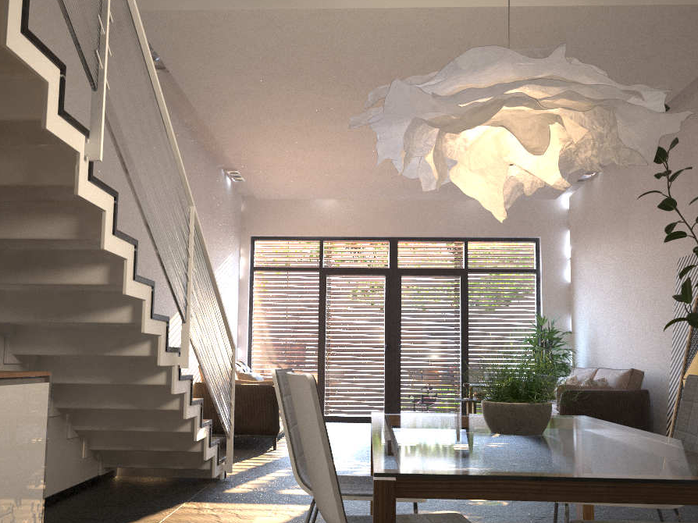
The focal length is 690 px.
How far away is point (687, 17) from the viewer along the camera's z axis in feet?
16.6

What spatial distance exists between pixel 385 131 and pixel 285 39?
324cm

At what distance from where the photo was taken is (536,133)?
2186 millimetres

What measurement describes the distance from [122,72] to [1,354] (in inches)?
70.9

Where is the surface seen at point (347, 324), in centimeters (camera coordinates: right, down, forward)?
(-2, 99, 1089)

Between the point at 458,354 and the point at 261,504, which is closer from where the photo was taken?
the point at 261,504

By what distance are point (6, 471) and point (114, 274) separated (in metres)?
1.02

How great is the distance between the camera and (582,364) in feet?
32.9

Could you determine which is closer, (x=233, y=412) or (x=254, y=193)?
(x=233, y=412)

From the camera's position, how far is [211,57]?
574cm

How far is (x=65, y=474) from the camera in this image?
4592 mm

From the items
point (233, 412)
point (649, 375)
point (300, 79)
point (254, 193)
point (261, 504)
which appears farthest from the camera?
point (254, 193)

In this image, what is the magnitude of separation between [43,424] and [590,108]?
2555 mm

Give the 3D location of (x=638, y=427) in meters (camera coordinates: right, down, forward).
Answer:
(2.98, 1.71, 7.11)

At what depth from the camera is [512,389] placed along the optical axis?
2347mm

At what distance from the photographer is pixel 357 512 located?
4.31 meters

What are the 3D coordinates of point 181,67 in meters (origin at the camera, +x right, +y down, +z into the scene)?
(-1.43, -1.65, 5.93)

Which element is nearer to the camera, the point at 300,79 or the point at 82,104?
the point at 82,104

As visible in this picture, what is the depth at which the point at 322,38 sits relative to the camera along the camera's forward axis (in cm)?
540

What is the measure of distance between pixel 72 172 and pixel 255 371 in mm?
8314

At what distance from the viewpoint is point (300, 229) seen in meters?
11.0

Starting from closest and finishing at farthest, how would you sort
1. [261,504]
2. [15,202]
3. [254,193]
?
[15,202], [261,504], [254,193]

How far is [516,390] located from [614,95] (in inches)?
39.1
